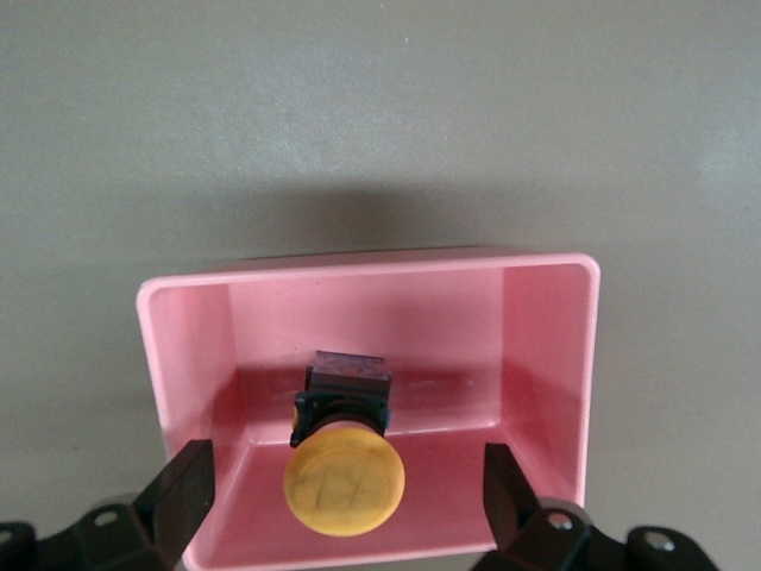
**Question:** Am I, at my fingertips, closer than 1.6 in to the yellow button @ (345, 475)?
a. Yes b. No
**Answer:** a

